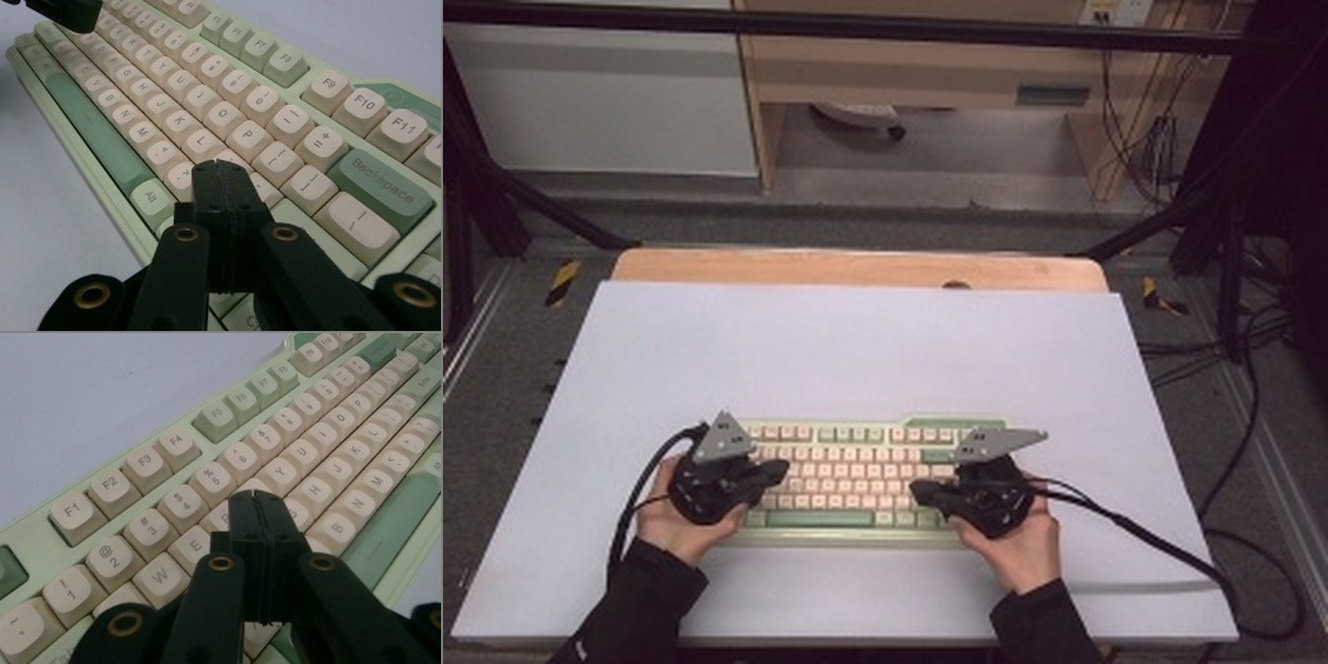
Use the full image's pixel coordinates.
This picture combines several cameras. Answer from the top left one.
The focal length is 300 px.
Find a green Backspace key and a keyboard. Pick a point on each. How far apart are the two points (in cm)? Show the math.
Green Backspace key: pixel (383, 182), depth ≈ 11.9 cm
Keyboard: pixel (188, 104), depth ≈ 17.0 cm
Offset across the image ≈ 8.9 cm
Depth offset = 17.0 - 11.9 = 5.1 cm
Distance = √(offset across the image² + depth offset²) = √(8.9² + 5.1²) = 10.3 cm
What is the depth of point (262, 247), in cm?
6.6
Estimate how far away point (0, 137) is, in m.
0.226
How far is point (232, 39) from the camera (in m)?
0.181
